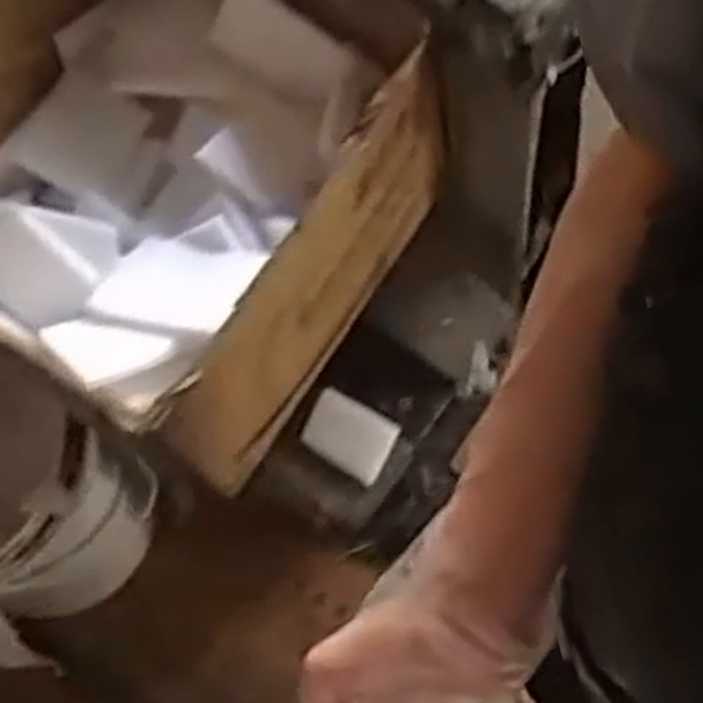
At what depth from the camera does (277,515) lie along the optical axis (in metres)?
1.40

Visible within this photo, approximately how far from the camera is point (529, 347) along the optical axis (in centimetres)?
46.7

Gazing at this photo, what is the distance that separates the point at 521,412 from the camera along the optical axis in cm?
47.0

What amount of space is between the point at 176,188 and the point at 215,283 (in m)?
0.16

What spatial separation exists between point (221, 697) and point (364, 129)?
784mm

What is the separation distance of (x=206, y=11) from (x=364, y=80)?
168 millimetres

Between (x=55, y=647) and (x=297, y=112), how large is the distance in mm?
753

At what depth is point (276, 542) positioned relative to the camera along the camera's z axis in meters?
1.40

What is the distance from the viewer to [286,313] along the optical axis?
84.3 centimetres

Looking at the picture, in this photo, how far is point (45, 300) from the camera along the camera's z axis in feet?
3.06

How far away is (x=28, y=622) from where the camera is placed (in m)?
1.38

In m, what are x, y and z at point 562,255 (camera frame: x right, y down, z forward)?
(0.087, -0.039, 0.465)

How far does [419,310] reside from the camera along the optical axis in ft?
3.46

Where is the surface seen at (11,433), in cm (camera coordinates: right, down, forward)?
(-38.6, 9.6, 134.6)

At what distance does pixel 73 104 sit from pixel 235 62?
0.14 metres

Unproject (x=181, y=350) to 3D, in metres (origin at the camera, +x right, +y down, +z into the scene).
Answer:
(-0.121, 0.001, 0.842)

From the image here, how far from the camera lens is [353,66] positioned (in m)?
0.93

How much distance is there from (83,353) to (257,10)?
0.976 ft
